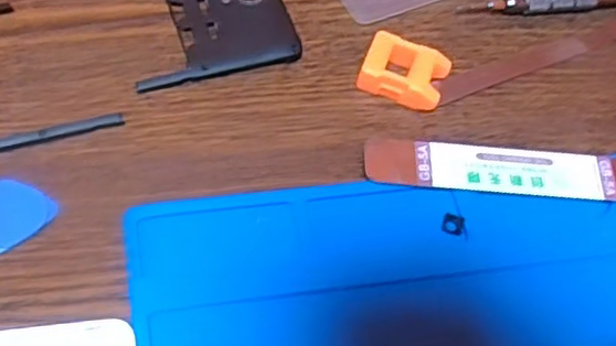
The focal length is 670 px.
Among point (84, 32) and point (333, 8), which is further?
point (333, 8)

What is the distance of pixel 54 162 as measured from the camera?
248mm

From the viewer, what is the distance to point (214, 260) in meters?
0.241

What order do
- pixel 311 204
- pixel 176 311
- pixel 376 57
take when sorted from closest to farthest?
1. pixel 176 311
2. pixel 311 204
3. pixel 376 57

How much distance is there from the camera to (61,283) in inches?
8.96

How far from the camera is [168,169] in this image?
0.258 meters

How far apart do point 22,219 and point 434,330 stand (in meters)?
0.155

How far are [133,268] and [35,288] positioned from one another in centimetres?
3.6

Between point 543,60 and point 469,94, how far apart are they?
40 mm

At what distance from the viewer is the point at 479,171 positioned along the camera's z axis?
0.276 metres

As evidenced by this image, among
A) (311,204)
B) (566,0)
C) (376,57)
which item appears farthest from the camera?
(566,0)

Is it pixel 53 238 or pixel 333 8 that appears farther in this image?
pixel 333 8

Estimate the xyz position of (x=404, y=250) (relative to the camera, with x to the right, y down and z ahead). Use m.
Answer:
(0.035, 0.030, 0.258)

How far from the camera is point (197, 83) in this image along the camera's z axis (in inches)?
11.04

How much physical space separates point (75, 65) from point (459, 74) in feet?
0.547

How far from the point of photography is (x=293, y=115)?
282 mm

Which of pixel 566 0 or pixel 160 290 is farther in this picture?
pixel 566 0

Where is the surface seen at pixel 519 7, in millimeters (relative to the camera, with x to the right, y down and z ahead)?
(92, -74, 325)

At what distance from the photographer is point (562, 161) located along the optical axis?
0.285 meters

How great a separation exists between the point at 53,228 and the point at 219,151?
0.071 meters

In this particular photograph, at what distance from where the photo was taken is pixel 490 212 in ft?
0.884

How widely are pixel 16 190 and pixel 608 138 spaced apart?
243 millimetres

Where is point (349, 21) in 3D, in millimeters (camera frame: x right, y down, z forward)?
(16, -67, 312)
